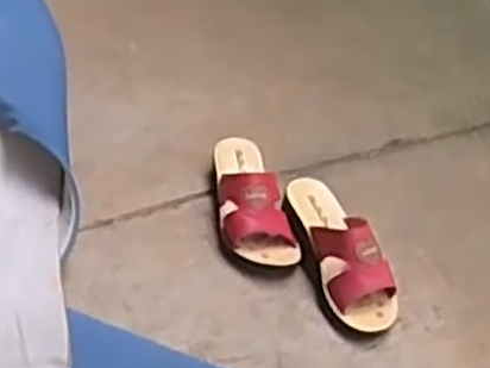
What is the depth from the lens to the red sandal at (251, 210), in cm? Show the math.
Edge pixels: (226, 137), (270, 267)
Physical size across the line of sight ≈ 17.6 cm
Size in pixels = √((270 − 226)² + (267 − 137)²) = 137 px
Focal length ≈ 870 px
Distance = focal length × physical size / size in pixels = 870 × 17.6 / 137 = 111.8 cm
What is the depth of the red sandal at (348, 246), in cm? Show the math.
Edge pixels: (318, 179), (376, 334)
Physical size across the line of sight ≈ 20.1 cm
Size in pixels = √((376 − 318)² + (334 − 179)²) = 165 px
Distance = focal length × physical size / size in pixels = 870 × 20.1 / 165 = 106.0 cm
